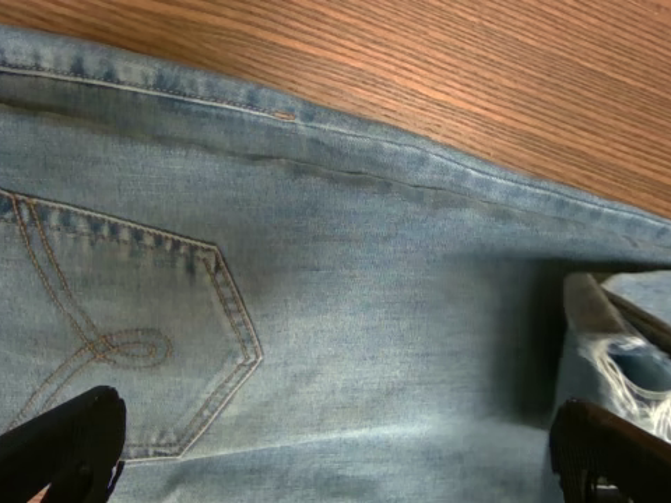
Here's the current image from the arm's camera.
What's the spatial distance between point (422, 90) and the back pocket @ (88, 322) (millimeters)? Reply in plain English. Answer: The 3D distance between point (422, 90) and the back pocket @ (88, 322) comes to 211 mm.
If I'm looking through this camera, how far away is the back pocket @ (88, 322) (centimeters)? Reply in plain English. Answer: Looking through the camera, the back pocket @ (88, 322) is about 23.5 cm away.
